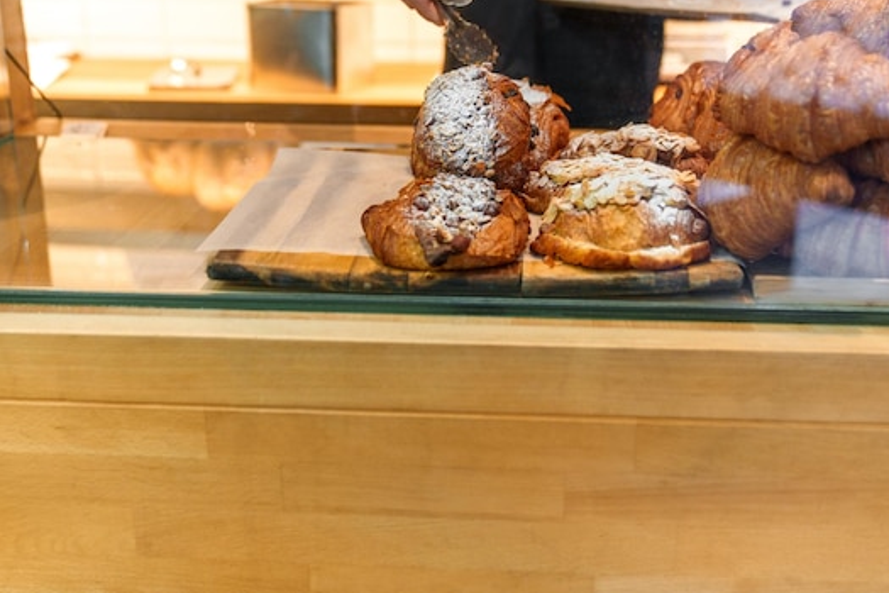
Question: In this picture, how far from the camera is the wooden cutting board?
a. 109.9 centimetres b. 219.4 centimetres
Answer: a

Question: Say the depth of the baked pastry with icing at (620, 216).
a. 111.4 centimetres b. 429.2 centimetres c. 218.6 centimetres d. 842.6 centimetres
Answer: a

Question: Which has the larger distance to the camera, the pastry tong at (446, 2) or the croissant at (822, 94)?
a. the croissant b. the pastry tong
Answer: b

